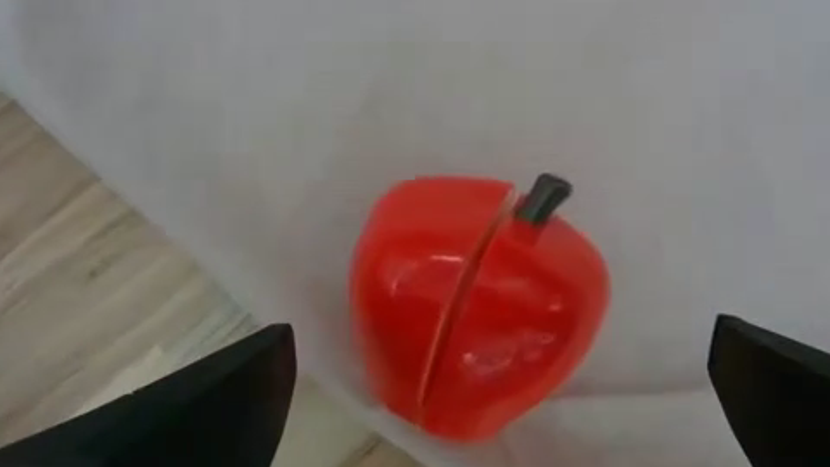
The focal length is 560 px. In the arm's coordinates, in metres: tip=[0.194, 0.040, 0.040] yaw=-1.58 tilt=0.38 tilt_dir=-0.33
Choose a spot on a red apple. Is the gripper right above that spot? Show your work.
Red apple: at (478, 307)
Spot straight below the gripper: (489, 337)
Gap right in the picture ≈ -0.003 m
Gap up in the picture ≈ 0.007 m
Picture right, in the arm's axes = (cos(yaw), sin(yaw)) = (cos(-1.58), sin(-1.58)) = (-0.009, -1.000)
Picture up, in the arm's axes = (-sin(yaw), cos(yaw)) = (1.000, -0.009)
Move = gap right * picture right + gap up * picture up = -0.003 * (-0.009, -1.000) + 0.007 * (1.000, -0.009) = (0.007, 0.003) m
New position = tip + move = (0.194, 0.040) + (0.007, 0.003) = (0.201, 0.043) m
Length of the move = sqrt(0.007^2 + 0.003^2) = 0.008 m
Lined up (within 0.02 m)? 0.008 < 0.02, so yes
